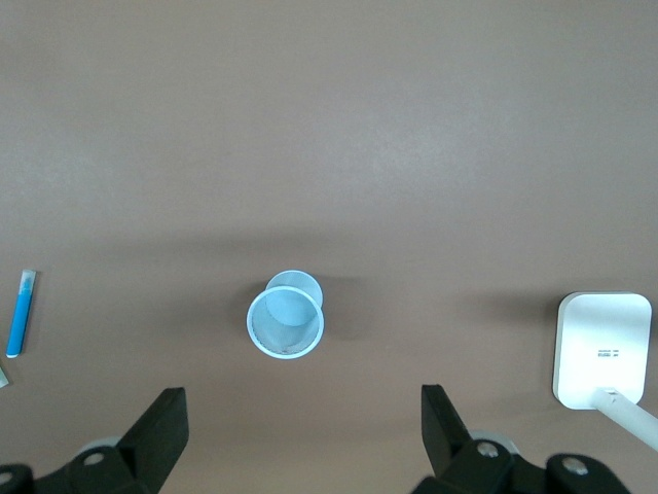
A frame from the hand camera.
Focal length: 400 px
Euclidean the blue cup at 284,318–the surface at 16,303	38.6 cm
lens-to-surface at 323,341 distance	57.0 cm
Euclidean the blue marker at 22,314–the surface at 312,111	49.9 cm
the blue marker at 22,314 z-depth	56.2 cm
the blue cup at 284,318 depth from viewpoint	56.0 cm
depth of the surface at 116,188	54.2 cm
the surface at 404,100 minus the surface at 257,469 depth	-8.6 cm
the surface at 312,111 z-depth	52.1 cm
